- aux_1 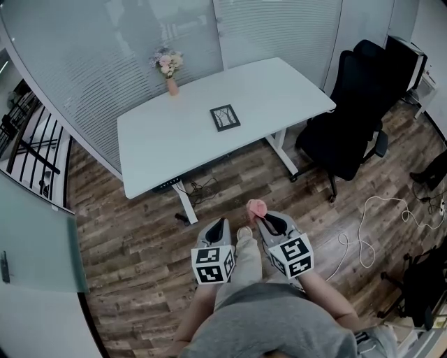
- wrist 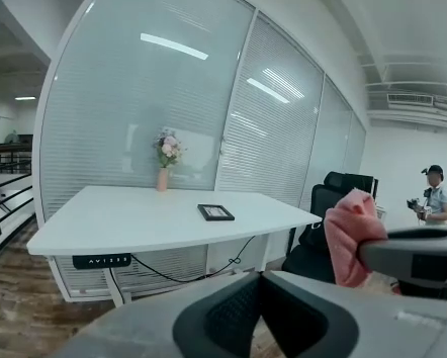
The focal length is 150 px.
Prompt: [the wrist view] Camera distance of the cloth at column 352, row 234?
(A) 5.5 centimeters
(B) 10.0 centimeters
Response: (B) 10.0 centimeters

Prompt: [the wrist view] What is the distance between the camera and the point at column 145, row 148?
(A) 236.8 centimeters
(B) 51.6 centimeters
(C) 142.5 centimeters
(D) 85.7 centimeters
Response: (D) 85.7 centimeters

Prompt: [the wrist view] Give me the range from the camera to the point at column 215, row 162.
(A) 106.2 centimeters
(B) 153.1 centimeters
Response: (A) 106.2 centimeters

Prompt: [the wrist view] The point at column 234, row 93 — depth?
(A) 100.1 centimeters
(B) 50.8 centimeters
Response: (A) 100.1 centimeters

